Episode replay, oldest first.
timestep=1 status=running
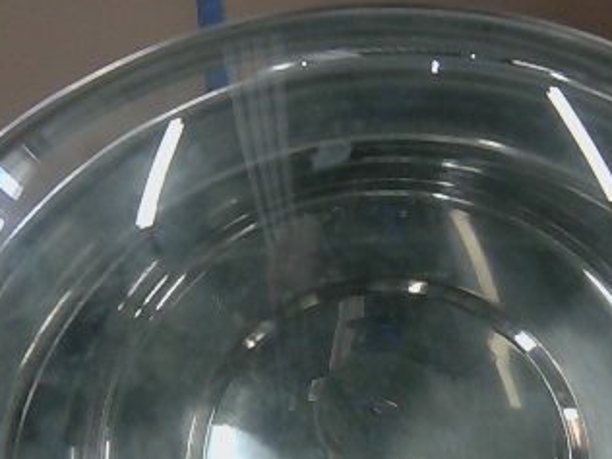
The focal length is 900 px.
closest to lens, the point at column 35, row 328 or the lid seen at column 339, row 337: The point at column 35, row 328.
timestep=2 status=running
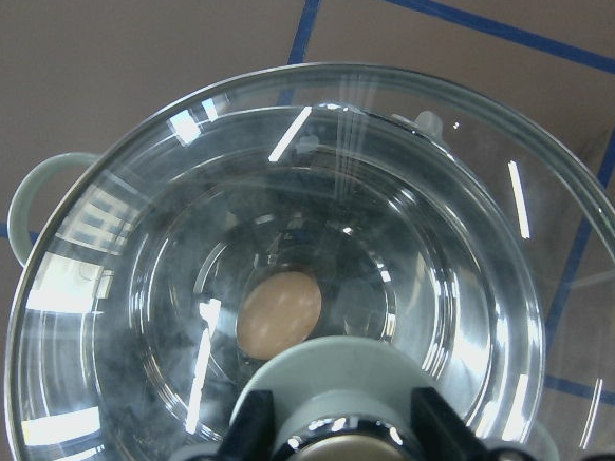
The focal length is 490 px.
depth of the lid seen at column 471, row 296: 25 cm.
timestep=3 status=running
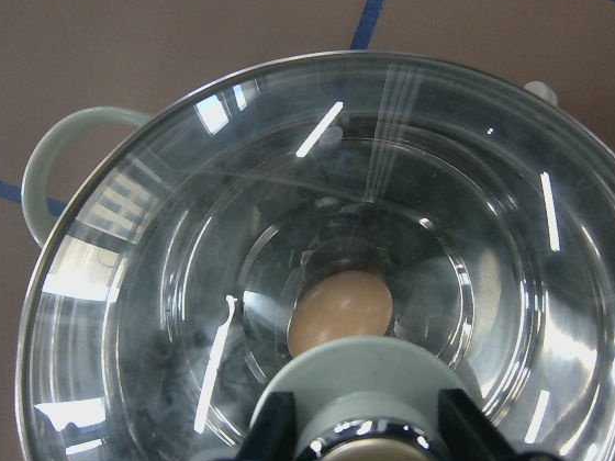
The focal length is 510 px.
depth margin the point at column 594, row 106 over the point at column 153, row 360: 8 cm.
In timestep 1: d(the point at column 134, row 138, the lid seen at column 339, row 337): 9 cm.
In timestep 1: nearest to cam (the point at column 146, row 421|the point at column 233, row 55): The point at column 233, row 55.
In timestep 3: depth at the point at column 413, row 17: 30 cm.
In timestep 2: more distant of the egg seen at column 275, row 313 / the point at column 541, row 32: The point at column 541, row 32.
